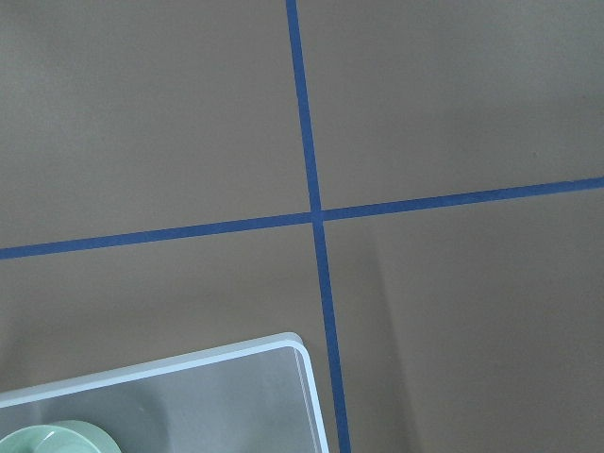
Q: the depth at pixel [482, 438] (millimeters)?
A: 382 millimeters
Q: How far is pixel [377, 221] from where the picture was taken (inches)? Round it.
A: 16 inches
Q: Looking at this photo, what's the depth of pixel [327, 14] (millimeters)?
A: 415 millimeters
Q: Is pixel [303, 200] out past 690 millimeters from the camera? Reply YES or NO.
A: NO
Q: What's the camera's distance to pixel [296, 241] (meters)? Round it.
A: 0.40 meters
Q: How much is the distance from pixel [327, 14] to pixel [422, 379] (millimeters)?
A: 347 millimeters
